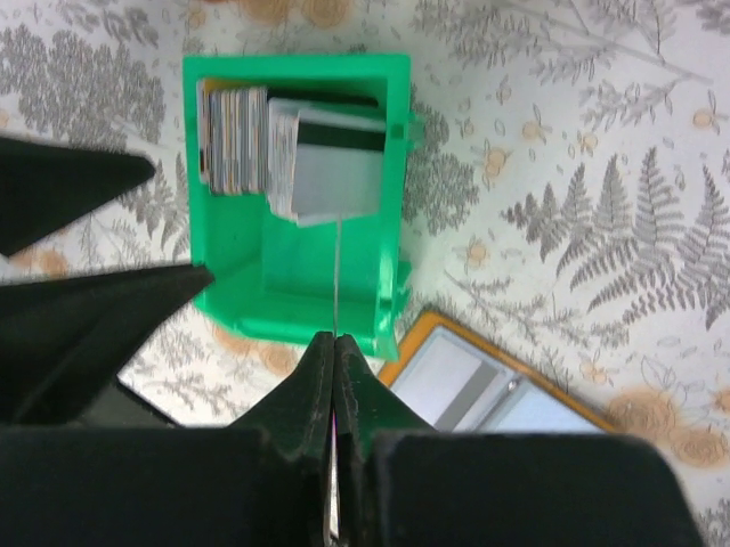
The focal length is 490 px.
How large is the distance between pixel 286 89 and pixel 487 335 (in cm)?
20.3

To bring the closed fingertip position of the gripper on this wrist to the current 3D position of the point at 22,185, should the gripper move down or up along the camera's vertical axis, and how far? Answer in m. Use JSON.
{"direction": "up", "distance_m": 0.054}

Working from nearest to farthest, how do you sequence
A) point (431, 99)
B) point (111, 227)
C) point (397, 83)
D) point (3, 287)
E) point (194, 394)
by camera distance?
point (3, 287)
point (397, 83)
point (431, 99)
point (111, 227)
point (194, 394)

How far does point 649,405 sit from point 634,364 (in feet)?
0.101

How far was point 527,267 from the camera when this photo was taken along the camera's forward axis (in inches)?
12.61

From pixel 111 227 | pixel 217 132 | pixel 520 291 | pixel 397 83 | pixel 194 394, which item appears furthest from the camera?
pixel 194 394

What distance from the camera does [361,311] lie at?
1.109 feet

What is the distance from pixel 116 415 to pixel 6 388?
304 mm

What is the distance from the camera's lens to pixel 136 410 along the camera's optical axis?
1.370 ft

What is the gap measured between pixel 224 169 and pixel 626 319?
26.0cm

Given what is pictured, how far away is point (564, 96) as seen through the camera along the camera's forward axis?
0.947 ft

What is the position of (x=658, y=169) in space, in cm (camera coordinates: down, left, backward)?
(-5.9, -16.7, -28.9)

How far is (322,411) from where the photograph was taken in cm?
8.5

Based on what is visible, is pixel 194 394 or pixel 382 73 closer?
pixel 382 73

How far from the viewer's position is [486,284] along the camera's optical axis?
32.9 cm

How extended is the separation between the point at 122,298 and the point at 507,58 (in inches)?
9.72

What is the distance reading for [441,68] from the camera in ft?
0.979

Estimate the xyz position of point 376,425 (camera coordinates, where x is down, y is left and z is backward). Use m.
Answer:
(0.024, -0.002, -0.078)

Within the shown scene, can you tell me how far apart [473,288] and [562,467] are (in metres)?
0.305

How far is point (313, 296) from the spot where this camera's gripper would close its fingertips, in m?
0.208

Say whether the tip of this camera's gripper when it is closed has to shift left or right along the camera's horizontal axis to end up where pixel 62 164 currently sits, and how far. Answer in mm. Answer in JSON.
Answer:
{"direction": "left", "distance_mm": 109}

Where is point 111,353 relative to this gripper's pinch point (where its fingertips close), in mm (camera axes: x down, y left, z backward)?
(9, 82, -23)

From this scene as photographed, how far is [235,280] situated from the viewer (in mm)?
318

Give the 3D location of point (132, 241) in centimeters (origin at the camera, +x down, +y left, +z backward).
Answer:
(-2.6, 18.4, -38.1)

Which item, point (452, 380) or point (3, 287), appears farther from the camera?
point (452, 380)

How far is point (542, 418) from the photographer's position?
33.1 cm

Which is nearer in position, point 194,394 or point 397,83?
point 397,83
